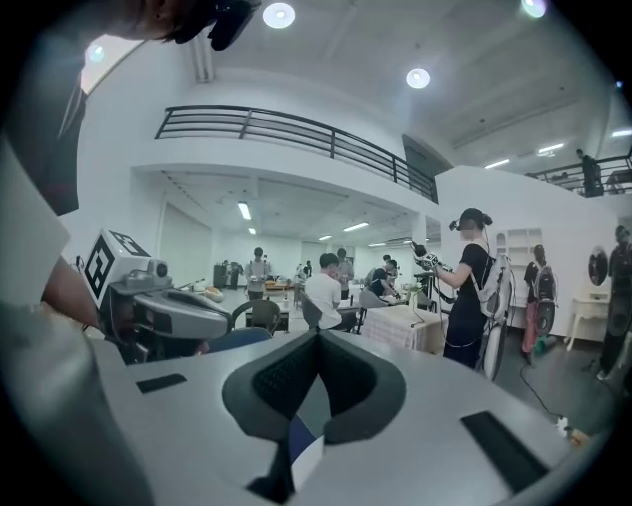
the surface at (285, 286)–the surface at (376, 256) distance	5.0 m
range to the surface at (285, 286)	7.0 m
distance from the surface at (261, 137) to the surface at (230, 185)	1.3 m
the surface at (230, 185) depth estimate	3.0 m
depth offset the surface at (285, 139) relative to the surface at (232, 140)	0.5 m
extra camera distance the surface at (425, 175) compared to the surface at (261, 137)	1.4 m
